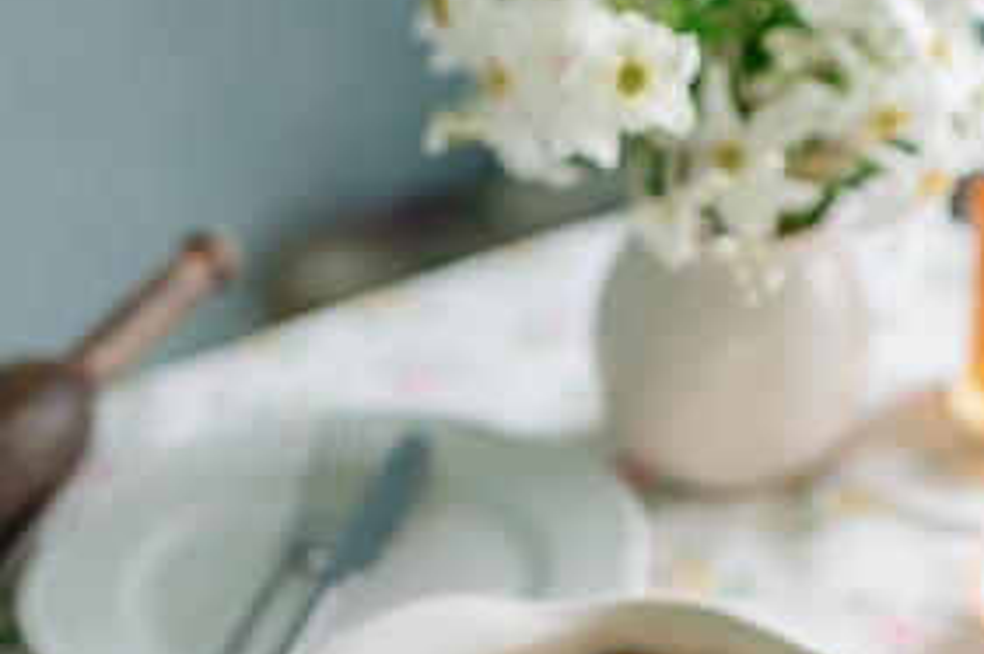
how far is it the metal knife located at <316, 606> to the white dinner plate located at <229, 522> 7.9 centimetres
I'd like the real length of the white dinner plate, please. It comes to about 22.0 centimetres.
